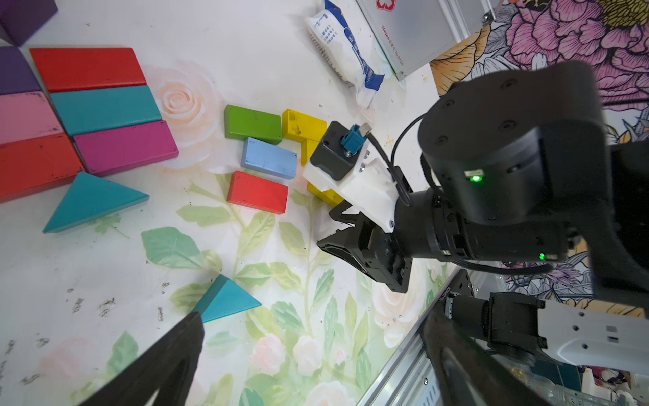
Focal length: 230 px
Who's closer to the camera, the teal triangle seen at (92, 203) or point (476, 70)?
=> The teal triangle seen at (92, 203)
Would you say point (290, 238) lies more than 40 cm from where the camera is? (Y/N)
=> N
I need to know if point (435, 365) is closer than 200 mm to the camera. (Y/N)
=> Y
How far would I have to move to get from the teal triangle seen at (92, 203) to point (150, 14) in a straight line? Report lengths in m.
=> 0.178 m
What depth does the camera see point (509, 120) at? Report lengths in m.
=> 0.105 m
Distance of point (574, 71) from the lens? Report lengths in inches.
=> 3.8 in
